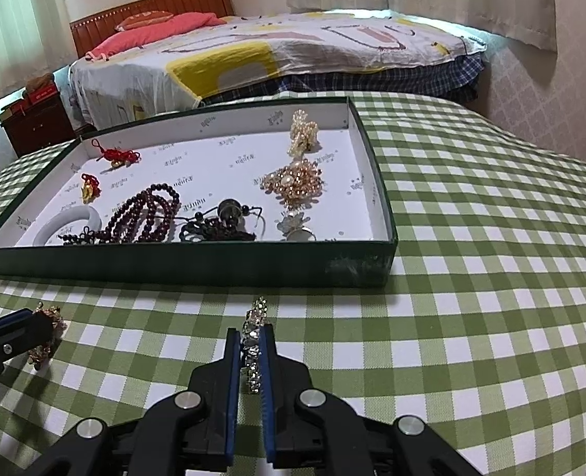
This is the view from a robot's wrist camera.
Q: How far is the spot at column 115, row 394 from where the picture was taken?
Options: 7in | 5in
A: 5in
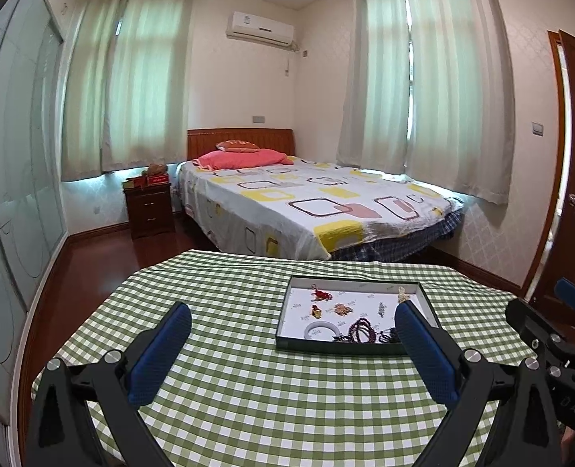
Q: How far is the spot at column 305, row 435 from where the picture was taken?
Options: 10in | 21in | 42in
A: 10in
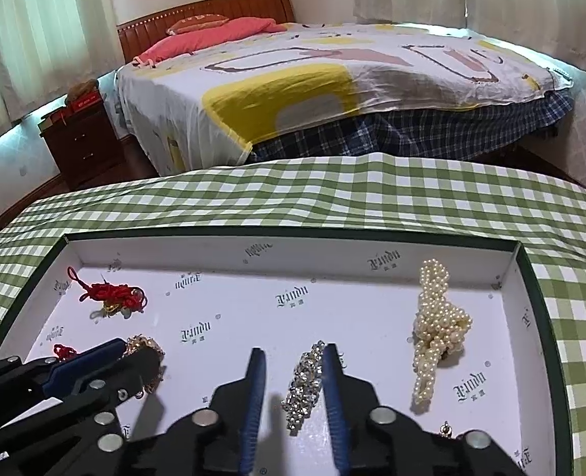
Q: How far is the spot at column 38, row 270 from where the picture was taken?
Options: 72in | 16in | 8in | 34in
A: 8in
